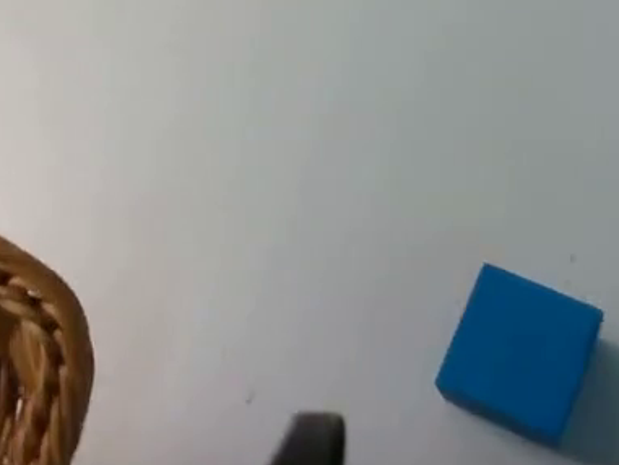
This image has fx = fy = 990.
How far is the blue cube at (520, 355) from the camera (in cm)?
35.4
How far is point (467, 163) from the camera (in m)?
0.440
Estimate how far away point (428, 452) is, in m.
0.401
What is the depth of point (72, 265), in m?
0.453
